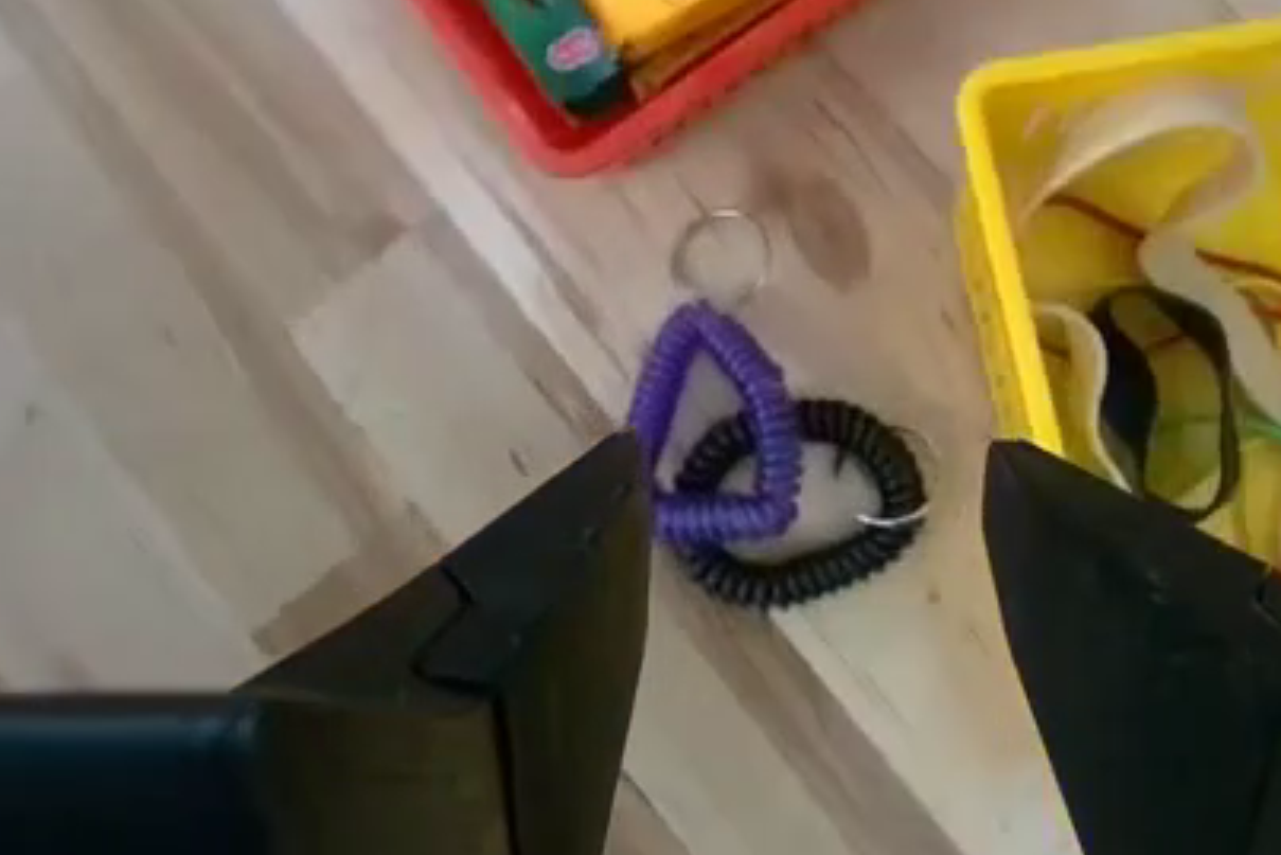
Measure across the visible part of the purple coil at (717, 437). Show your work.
Actual span: about 5.1 cm
Edges: (686, 307), (741, 539)
Span in pixels = sqrt((741 - 686)^2 + (539 - 307)^2) = 238 px
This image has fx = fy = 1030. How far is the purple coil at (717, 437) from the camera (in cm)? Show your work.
Distance = focal length * actual span / span in pixels = 1030 * 5.1 / 238 = 22.1 cm
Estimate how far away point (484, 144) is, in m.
0.237
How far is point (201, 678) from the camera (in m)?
0.215
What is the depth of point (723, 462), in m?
0.223
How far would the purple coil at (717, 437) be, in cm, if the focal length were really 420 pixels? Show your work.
Distance = focal length * actual span / span in pixels = 420 * 5.1 / 238 = 9.0 cm
